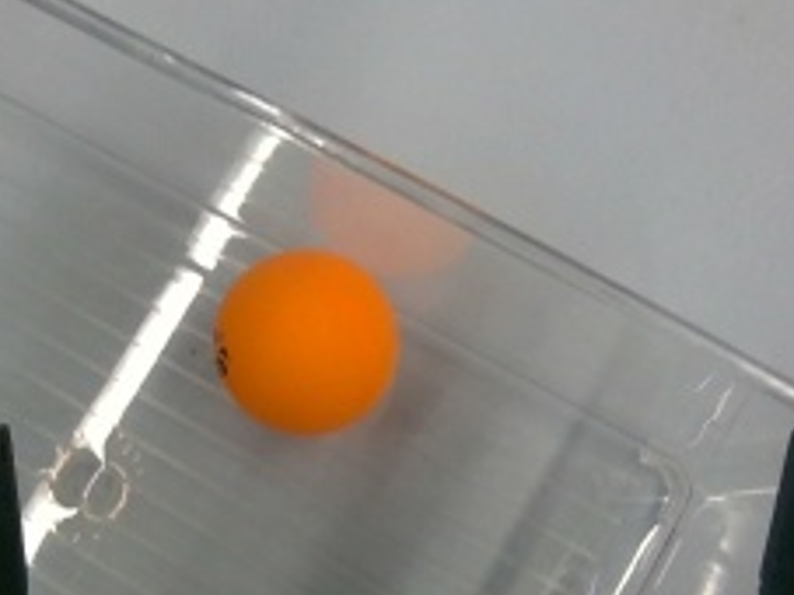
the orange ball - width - 0.040m.
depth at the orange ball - 0.154m.
